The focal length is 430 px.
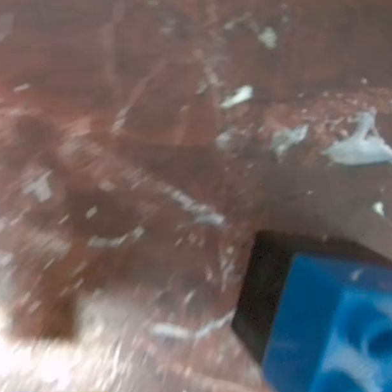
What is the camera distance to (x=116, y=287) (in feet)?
0.42

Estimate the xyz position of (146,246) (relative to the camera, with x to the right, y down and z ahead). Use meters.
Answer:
(-0.015, 0.014, 0.129)

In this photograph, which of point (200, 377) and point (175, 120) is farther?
point (200, 377)

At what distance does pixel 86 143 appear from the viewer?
117mm

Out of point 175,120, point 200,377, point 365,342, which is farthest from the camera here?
point 200,377

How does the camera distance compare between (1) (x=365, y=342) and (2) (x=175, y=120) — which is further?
(2) (x=175, y=120)

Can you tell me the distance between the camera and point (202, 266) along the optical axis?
0.445ft

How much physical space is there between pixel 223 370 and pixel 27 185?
0.08 m

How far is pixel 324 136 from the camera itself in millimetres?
138

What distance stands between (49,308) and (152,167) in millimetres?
50

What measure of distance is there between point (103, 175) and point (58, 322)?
0.147 feet

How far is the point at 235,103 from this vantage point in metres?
0.13

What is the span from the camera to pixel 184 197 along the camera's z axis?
0.424 feet

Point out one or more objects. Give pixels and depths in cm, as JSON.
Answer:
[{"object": "dark blue brick", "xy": [367, 352], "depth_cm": 10.5}, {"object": "black brick", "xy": [259, 291], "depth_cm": 13.3}]

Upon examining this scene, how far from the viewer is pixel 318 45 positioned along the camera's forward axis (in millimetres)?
132

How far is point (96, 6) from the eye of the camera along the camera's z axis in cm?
11.0

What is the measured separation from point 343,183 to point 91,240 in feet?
0.24

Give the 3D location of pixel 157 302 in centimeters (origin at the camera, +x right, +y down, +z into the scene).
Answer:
(-1.2, 3.0, 13.4)
